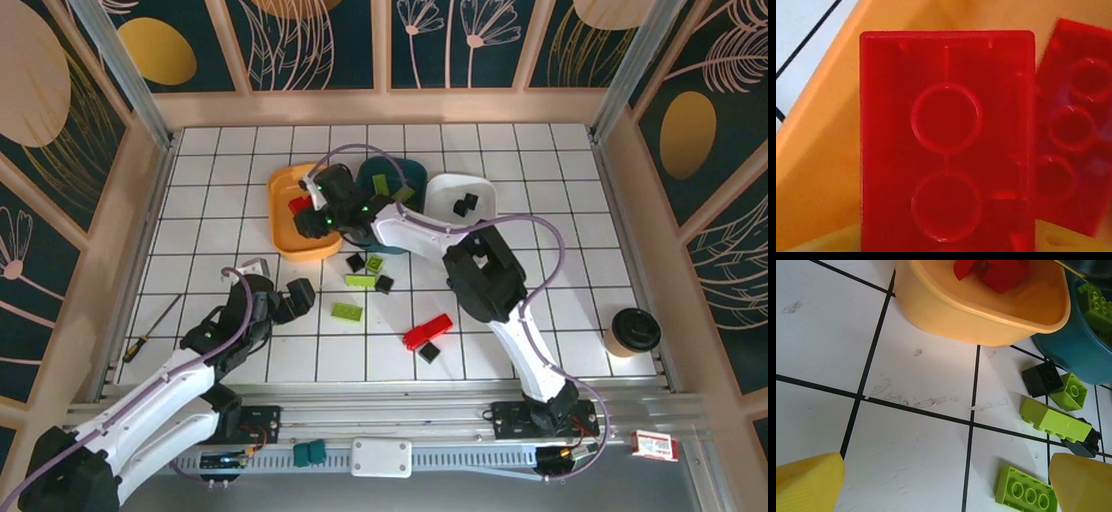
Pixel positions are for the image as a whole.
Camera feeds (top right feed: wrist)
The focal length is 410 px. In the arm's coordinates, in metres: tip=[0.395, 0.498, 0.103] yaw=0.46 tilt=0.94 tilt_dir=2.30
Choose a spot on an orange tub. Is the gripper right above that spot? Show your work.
Orange tub: at (829, 121)
Spot straight below the gripper: (945, 244)
Offset right in the picture ~ -0.055 m
Offset up in the picture ~ 0.047 m
Picture right, in the arm's axes = (cos(yaw), sin(yaw)) = (cos(0.46), sin(0.46)) = (0.896, 0.444)
Picture up, in the arm's axes = (-sin(yaw), cos(yaw)) = (-0.444, 0.896)
Move = offset right * picture right + offset up * picture up = -0.055 * (0.896, 0.444) + 0.047 * (-0.444, 0.896) = (-0.070, 0.018) m
Goal = tip + move = (0.395, 0.498) + (-0.070, 0.018) = (0.325, 0.516) m
Length of the move = sqrt((-0.070)**2 + 0.018**2) = 0.072 m
Lined up (within 0.02 m)? 0.072 >= 0.02, so no
